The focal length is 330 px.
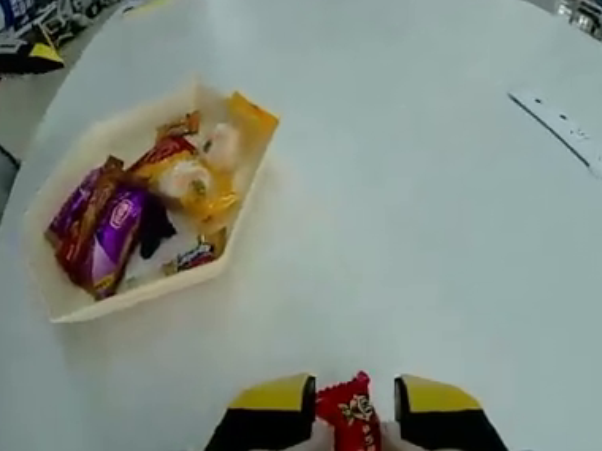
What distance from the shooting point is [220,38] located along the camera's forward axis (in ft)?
1.443

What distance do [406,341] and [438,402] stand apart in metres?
0.076

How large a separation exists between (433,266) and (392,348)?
0.056 meters

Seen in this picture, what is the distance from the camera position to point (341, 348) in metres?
0.160

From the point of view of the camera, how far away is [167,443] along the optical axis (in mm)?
135

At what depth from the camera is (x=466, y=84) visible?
1.010 ft

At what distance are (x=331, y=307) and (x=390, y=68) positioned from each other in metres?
0.282

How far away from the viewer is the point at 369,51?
36.5 centimetres

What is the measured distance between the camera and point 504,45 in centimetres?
39.4

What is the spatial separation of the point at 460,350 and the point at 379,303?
0.051 metres

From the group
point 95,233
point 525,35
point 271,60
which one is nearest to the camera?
point 95,233

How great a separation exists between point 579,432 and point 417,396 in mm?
124

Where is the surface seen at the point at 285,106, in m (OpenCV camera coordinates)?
(-0.016, -0.109, 0.296)

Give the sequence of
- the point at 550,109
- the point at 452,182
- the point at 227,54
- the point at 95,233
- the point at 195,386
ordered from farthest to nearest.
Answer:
the point at 227,54 → the point at 550,109 → the point at 452,182 → the point at 95,233 → the point at 195,386

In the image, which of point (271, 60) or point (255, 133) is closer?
point (255, 133)

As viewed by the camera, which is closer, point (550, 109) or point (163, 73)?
point (550, 109)

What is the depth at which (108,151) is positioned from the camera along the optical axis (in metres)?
0.269

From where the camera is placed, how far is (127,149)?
27.5 centimetres

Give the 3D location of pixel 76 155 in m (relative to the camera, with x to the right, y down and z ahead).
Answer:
(-0.204, -0.062, 0.247)

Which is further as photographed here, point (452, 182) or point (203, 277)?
point (452, 182)

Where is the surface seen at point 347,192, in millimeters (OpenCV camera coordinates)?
(31, -22, 223)

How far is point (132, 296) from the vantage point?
153 mm

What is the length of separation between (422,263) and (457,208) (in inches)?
2.09
